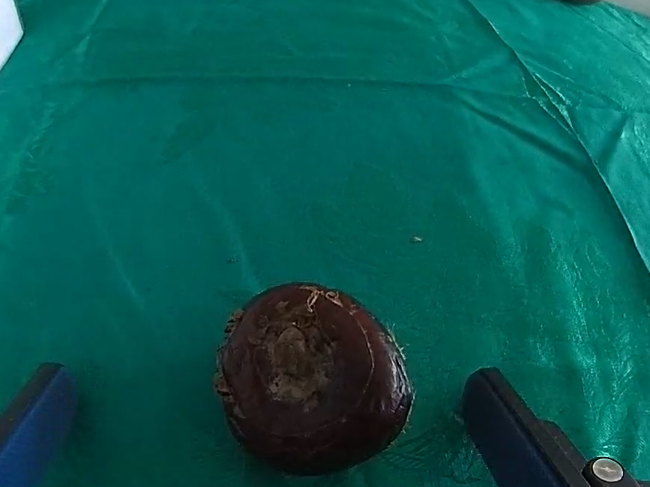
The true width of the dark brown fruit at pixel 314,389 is 4 cm.
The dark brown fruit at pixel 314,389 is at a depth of 9 cm.
